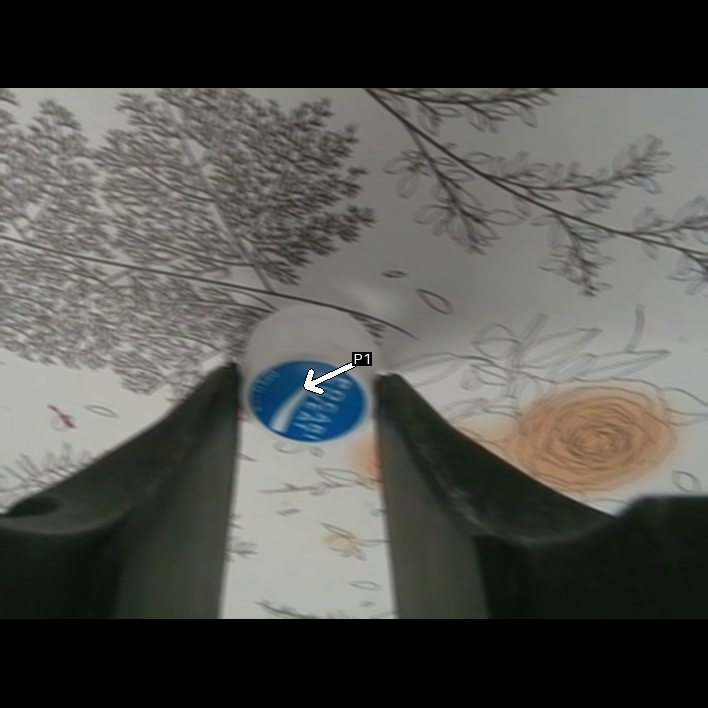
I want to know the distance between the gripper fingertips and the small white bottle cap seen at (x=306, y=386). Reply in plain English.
Distance is 0.011 m.
